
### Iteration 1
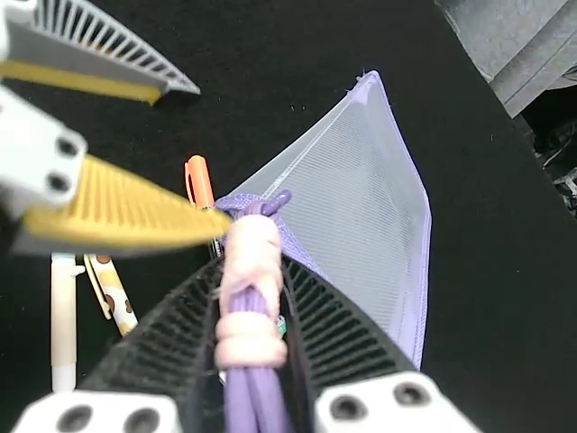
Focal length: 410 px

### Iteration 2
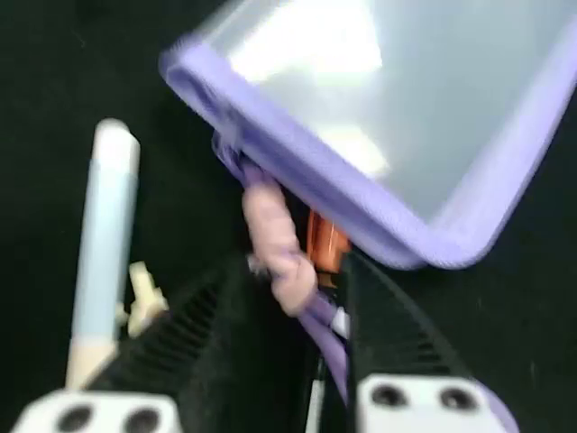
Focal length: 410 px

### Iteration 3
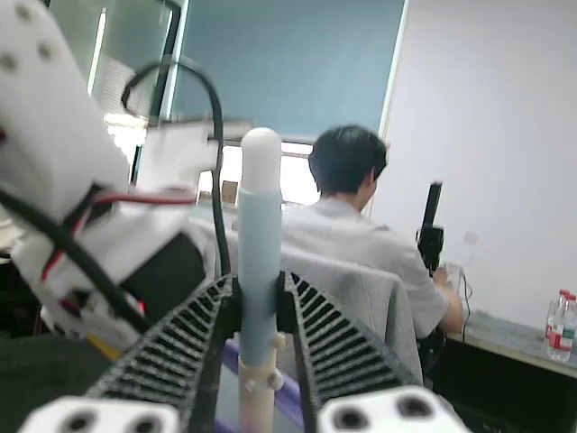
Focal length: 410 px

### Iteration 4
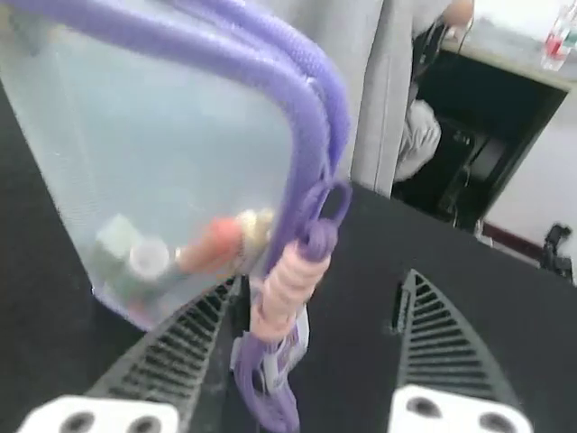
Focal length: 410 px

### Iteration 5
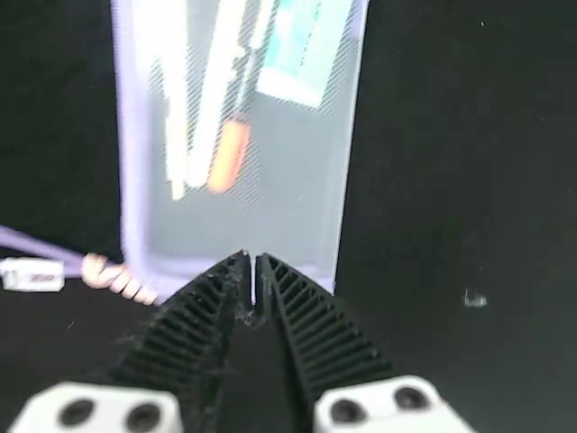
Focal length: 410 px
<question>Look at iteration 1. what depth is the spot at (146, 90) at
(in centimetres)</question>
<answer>16.7</answer>
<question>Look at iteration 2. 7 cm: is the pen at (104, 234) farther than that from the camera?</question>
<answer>Yes.</answer>
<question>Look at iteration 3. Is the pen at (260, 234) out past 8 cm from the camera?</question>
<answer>Yes.</answer>
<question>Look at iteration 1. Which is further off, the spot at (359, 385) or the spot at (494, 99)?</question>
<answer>spot at (494, 99)</answer>
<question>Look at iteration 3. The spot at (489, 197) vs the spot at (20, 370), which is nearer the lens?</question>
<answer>spot at (20, 370)</answer>
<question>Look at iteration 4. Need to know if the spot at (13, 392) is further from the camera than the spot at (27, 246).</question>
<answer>No.</answer>
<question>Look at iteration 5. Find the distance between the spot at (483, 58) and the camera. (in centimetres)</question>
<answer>25.1</answer>
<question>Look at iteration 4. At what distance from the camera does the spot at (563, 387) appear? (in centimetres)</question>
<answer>27.0</answer>
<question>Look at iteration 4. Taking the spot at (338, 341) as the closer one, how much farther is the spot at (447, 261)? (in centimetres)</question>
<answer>7.0</answer>
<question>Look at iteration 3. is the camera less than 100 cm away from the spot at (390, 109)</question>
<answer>No.</answer>
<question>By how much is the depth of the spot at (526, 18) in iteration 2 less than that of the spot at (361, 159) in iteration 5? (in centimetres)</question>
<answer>6.3</answer>
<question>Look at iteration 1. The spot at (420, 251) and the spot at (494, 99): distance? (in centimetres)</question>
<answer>19.5</answer>
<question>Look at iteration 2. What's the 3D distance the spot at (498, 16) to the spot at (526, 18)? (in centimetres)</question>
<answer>1.6</answer>
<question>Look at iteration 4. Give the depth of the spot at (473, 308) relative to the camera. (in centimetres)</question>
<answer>30.7</answer>
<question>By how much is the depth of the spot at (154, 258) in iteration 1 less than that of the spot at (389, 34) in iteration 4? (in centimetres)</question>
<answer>24.8</answer>
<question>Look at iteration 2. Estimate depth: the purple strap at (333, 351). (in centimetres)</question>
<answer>13.7</answer>
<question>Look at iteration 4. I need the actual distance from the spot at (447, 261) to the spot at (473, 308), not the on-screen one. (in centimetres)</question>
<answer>4.6</answer>
